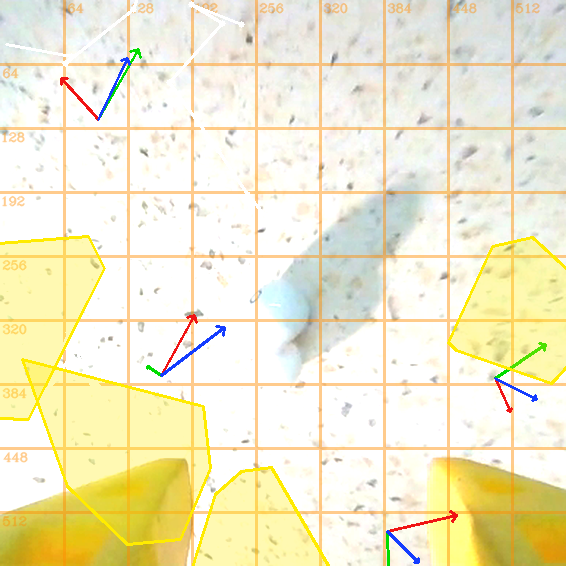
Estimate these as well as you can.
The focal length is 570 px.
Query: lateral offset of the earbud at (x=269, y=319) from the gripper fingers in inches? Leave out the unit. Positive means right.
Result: -0.3
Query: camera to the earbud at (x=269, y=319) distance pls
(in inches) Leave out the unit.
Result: 5.3
